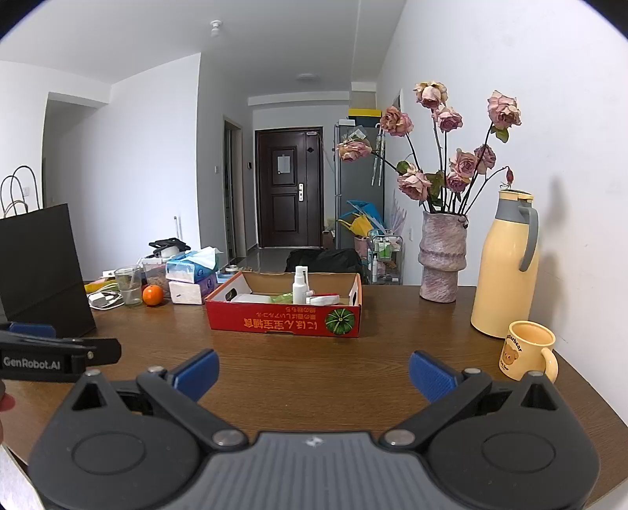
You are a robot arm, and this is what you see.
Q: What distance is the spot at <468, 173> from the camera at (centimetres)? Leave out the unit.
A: 55.6
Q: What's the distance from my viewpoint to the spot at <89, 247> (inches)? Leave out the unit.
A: 119.2
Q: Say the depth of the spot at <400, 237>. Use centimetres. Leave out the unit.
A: 225.7
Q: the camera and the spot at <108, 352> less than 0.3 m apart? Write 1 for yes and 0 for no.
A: 1
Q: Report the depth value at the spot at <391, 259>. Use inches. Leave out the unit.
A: 90.8
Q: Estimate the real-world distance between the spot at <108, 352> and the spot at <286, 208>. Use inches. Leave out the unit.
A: 197.5
